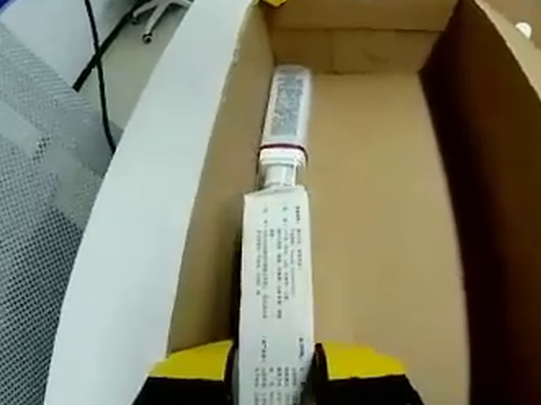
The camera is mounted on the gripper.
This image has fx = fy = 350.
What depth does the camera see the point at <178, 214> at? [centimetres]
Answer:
22.5
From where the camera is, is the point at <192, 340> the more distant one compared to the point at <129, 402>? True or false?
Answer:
false
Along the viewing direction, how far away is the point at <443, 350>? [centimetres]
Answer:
15.4
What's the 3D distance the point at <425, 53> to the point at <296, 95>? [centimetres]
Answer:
11.6
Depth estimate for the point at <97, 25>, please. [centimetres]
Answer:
172.8
